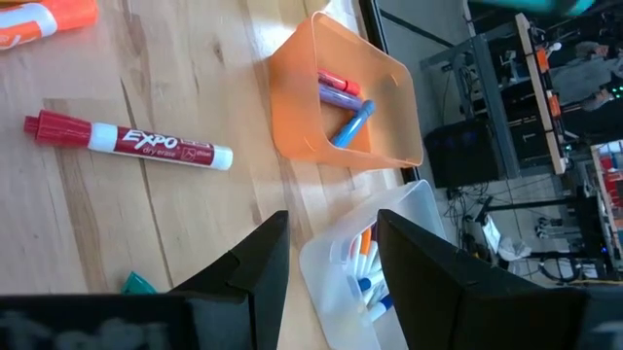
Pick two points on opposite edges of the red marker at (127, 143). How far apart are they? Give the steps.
True size ~ 1.7 cm
Edges: (125, 155), (131, 128)
Size in the image = sqrt((131 - 125)**2 + (155 - 128)**2) = 28 px
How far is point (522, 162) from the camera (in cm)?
241.0
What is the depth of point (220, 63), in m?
0.273
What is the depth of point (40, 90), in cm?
17.8
